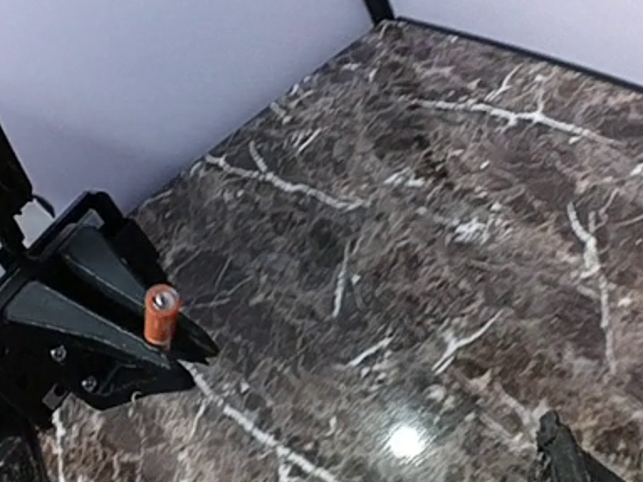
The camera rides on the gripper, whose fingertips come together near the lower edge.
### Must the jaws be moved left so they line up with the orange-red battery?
Yes.

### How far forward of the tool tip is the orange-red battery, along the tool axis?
Roughly 7.7 cm.

